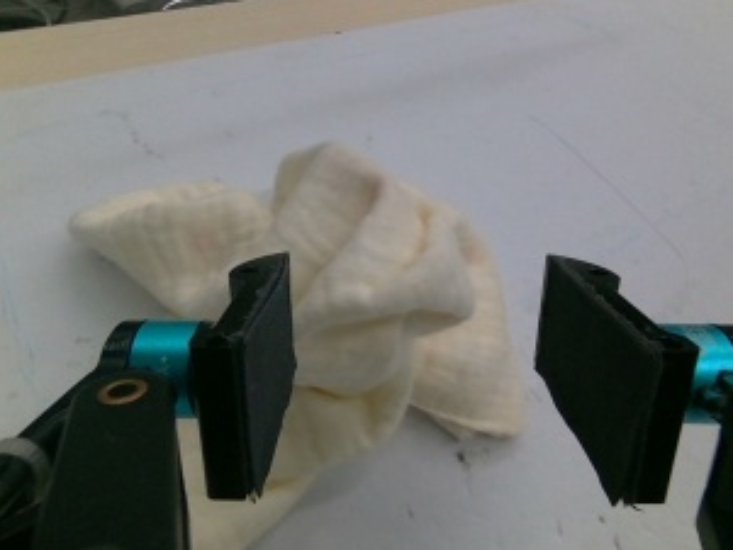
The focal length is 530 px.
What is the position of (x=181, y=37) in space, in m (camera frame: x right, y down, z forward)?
(-0.107, -0.138, 0.303)

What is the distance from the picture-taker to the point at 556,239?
0.259 meters

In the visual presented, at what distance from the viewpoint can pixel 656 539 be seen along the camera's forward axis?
18.3cm

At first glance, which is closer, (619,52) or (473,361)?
(473,361)

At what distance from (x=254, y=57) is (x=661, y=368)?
288 mm

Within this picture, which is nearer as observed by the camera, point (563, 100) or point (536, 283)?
point (536, 283)

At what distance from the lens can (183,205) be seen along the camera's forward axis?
175 mm

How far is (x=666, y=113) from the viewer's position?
0.346 meters

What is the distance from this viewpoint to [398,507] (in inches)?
6.84

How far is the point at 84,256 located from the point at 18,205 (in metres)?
0.040

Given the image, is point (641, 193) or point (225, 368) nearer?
point (225, 368)

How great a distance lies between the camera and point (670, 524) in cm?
18.7

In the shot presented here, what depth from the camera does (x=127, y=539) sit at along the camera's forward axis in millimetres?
48

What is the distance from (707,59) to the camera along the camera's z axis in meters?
0.402

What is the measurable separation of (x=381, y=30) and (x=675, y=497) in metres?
0.302

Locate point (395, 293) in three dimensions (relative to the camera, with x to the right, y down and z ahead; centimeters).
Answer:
(0.7, 0.4, 13.0)

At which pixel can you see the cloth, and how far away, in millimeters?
(361, 281), 123 millimeters
